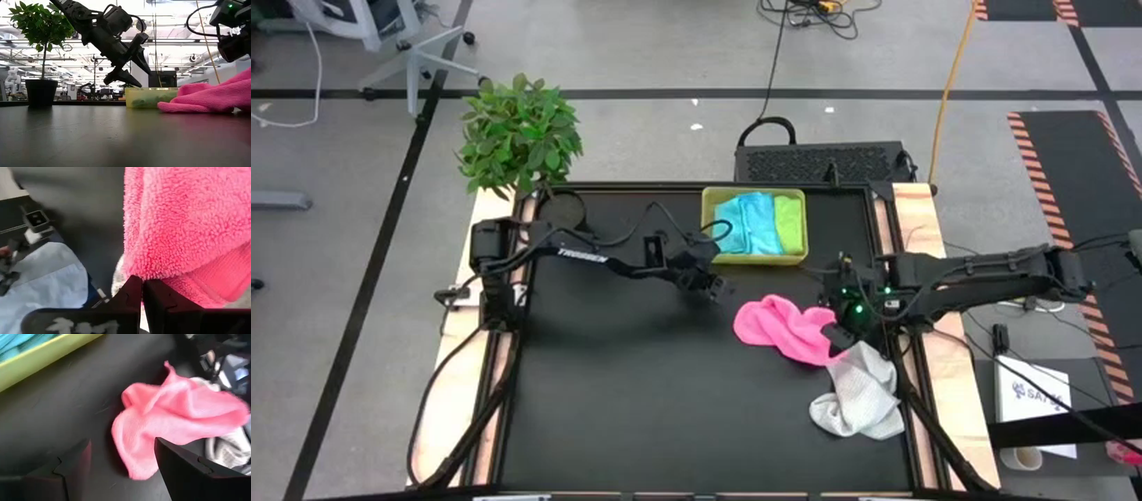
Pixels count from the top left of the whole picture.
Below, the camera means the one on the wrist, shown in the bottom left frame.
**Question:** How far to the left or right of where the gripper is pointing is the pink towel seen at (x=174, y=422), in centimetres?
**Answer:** right by 7.9cm

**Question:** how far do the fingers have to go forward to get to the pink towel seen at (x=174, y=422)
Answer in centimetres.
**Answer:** approx. 9.9cm

